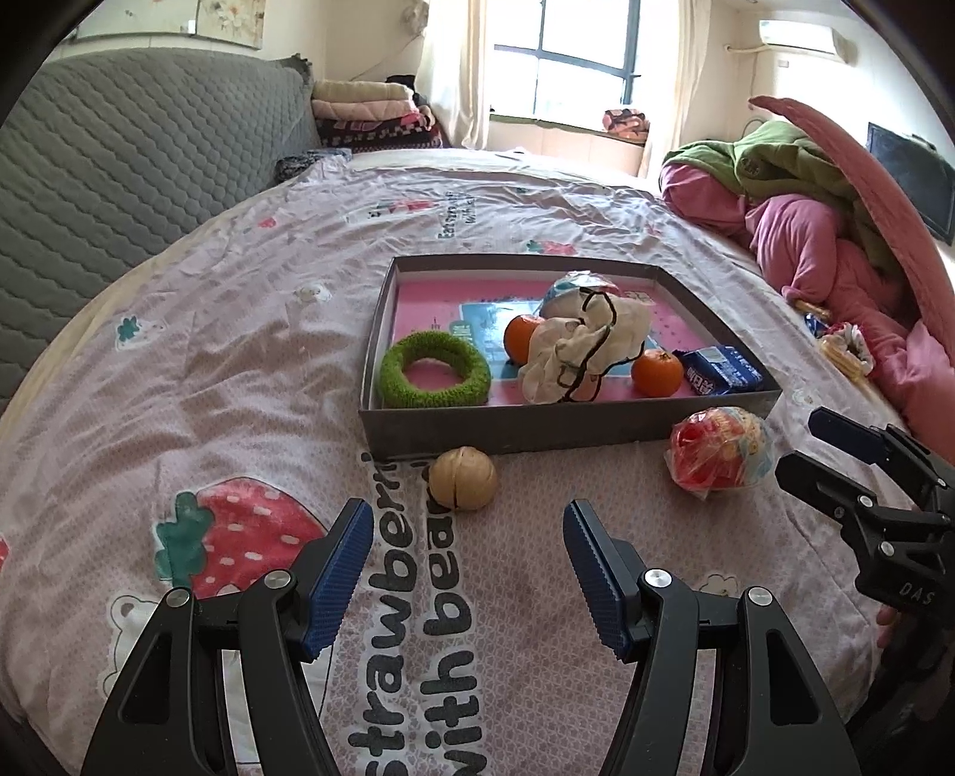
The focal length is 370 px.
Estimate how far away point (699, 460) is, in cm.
16.3
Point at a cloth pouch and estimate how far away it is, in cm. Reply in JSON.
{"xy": [588, 347], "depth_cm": 16.2}
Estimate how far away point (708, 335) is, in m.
0.302
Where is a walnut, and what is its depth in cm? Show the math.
Position in the image: (464, 479)
Edges: (428, 479), (498, 479)
Apparent size = 498 - 428 = 70 px
True size ≈ 3.3 cm
Depth = focal length * true size / apparent size = 370 * 3.3 / 70 = 17.4 cm
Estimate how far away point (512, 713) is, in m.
0.111
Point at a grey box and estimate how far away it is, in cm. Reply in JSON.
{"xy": [538, 427], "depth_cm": 19.9}
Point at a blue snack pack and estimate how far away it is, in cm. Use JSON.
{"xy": [723, 372], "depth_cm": 22.7}
